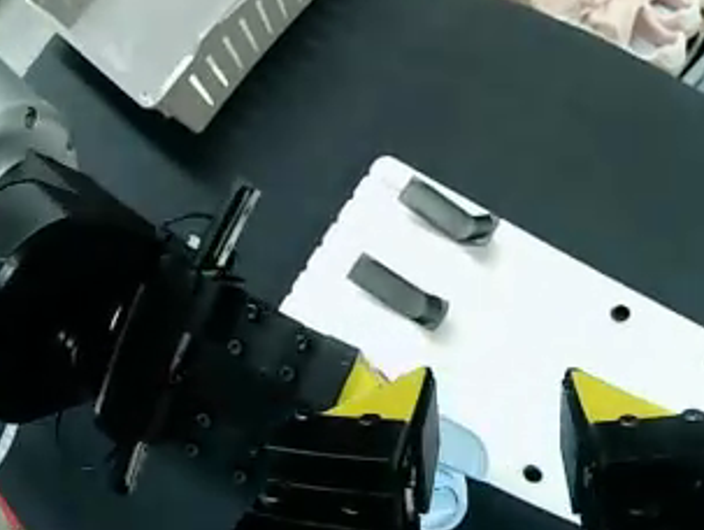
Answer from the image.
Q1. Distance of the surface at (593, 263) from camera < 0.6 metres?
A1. yes

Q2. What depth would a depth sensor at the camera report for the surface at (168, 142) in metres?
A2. ~0.414 metres

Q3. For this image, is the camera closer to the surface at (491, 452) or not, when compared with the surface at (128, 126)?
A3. yes

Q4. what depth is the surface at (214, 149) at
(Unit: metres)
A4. ~0.399 metres

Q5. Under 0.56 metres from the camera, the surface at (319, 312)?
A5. yes

